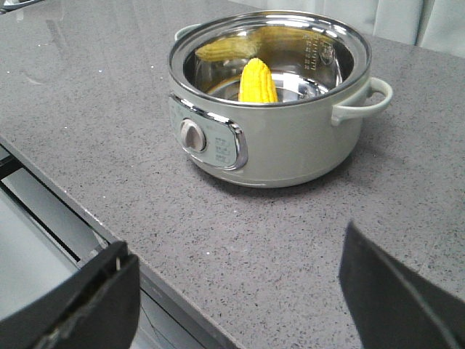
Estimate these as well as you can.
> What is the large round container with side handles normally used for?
It is normally used for cooking food.
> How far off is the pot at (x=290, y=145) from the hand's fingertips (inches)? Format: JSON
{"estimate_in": 10.7}
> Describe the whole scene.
An open, pale grey-green pot with a dial on its front sits on a speckled grey countertop, with a yellow item that looks like corn inside its shiny metal interior. The counter's edge runs diagonally across the lower left, with a pale surface below it. Two dark, blurry gripper fingers show at the bottom of the view.
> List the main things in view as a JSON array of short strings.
["pot with side handles", "yellow corn-like item", "speckled grey countertop", "dark gripper fingers"]
